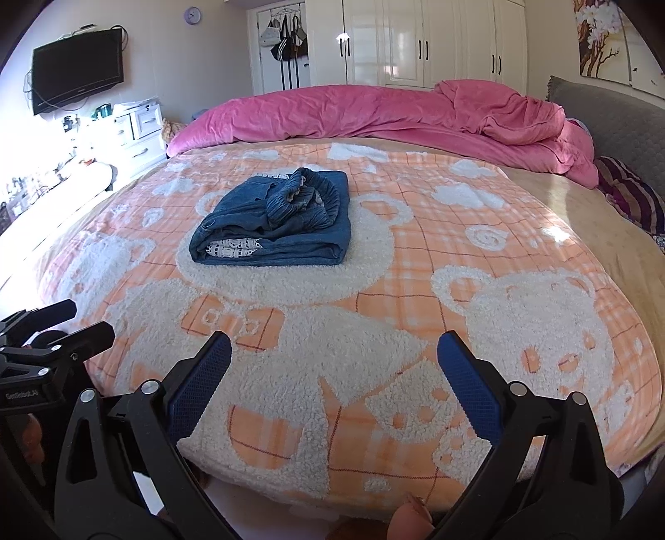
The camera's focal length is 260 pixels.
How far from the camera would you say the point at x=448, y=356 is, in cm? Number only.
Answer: 9.6
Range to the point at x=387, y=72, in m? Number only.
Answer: 2.045
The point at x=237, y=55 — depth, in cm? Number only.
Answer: 223.6
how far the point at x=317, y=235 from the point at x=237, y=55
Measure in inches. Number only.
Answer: 136.4
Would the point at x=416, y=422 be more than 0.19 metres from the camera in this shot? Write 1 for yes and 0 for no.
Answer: 0
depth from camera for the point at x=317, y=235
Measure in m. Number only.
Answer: 0.275
